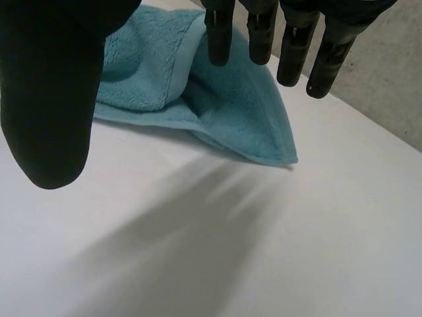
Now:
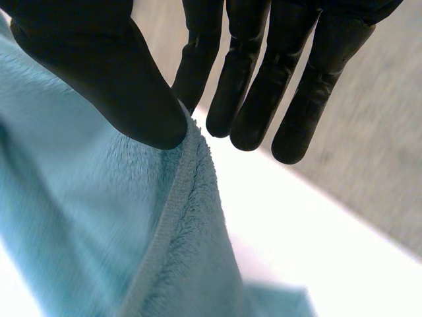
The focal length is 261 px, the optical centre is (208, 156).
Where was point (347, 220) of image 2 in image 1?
[366, 124]
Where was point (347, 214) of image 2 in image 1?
[367, 120]
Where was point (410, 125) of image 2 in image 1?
out of view
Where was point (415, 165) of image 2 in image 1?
out of view
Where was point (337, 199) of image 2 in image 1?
[358, 108]
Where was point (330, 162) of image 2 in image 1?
[354, 71]
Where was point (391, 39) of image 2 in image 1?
out of view
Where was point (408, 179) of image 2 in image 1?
out of view
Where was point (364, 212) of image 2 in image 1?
[383, 118]
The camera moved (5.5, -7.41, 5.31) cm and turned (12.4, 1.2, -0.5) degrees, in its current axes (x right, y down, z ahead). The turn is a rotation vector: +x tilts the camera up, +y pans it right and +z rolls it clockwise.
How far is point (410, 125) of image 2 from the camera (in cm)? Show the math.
Same point in image 1: out of view, so can't triangulate
Depth ≈ 48.2 cm
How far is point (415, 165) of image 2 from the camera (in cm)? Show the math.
Same point in image 1: out of view, so can't triangulate
Depth ≈ 48.8 cm
